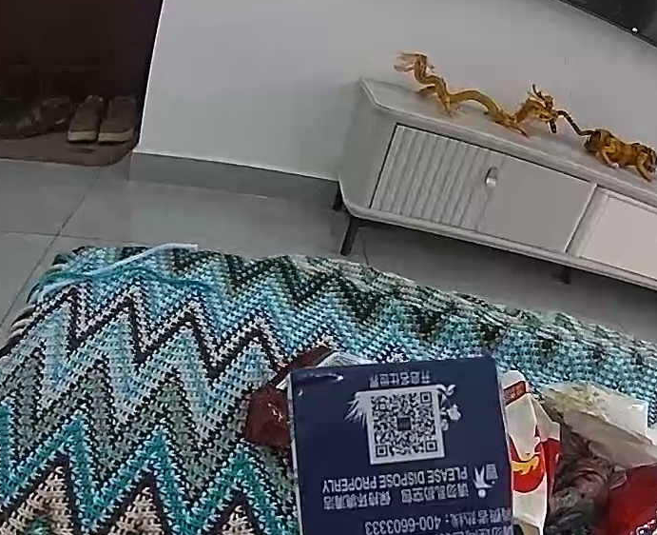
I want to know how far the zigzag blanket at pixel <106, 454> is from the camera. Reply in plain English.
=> 0.24m from the camera.
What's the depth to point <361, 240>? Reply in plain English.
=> Estimated at 1.64m.
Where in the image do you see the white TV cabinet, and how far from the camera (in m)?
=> <563, 207>, 1.50m
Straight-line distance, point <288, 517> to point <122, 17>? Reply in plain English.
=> I get 2.17m.
